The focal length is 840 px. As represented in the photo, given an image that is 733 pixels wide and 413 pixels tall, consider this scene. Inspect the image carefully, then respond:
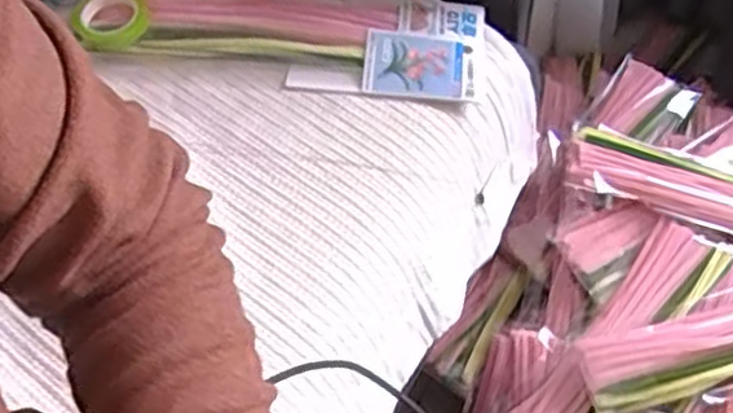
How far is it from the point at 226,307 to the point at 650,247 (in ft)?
1.933

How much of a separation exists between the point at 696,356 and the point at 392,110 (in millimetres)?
365

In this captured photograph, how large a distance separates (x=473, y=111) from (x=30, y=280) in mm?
461

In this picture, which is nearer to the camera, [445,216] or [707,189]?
[445,216]

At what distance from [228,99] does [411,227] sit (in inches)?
7.67

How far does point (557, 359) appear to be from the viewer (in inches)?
31.06

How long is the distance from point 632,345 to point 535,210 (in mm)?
220

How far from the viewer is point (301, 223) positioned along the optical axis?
0.661 meters

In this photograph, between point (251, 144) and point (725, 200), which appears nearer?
point (251, 144)

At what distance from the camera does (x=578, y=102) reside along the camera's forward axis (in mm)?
1103

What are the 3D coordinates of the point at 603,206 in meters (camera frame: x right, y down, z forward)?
(0.245, 0.000, 0.841)

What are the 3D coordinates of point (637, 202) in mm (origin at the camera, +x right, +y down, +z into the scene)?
(281, -4, 839)

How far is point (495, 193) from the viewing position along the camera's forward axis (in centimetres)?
77.2

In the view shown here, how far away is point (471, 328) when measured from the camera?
0.890 meters

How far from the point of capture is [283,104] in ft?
2.379

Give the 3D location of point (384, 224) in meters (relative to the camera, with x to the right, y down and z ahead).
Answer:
(0.016, 0.014, 0.674)

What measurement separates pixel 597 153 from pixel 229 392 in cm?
59.8

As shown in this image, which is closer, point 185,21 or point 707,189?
point 185,21

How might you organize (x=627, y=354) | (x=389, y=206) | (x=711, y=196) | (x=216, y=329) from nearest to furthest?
(x=216, y=329) < (x=389, y=206) < (x=627, y=354) < (x=711, y=196)

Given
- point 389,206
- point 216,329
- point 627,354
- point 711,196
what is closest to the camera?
point 216,329

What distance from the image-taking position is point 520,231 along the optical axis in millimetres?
920

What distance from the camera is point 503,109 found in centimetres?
76.3

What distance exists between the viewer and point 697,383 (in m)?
0.751
